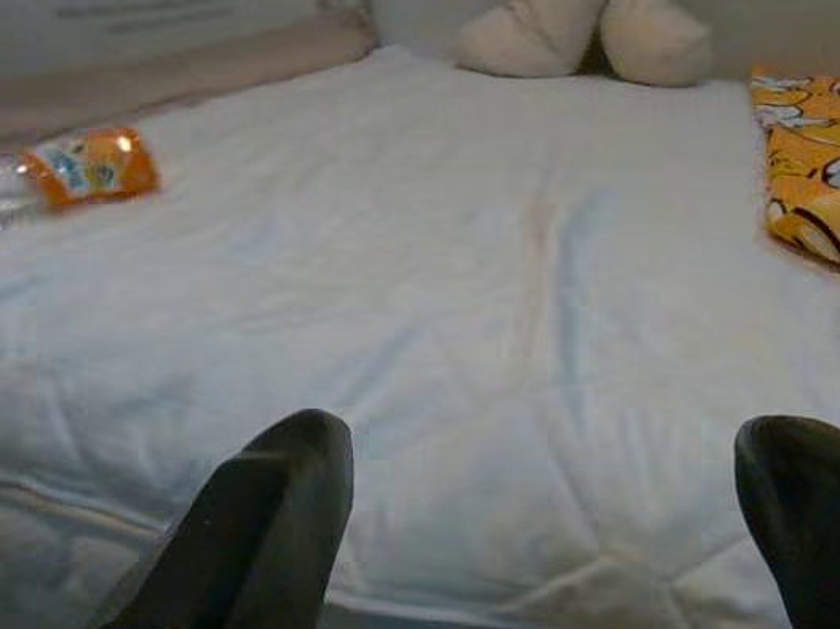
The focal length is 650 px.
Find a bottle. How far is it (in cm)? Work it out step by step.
Position in the image: (104, 163)
Edges: (56, 138), (73, 205)
Size in pixels = sqrt((73 - 56)^2 + (205 - 138)^2) = 69 px
Physical size ≈ 5.6 cm
Depth = focal length * physical size / size in pixels = 650 * 5.6 / 69 = 52.8 cm
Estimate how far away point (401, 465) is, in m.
0.342
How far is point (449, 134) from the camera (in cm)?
80.9
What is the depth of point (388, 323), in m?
0.423
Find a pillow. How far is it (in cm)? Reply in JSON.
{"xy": [523, 24], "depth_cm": 115.6}
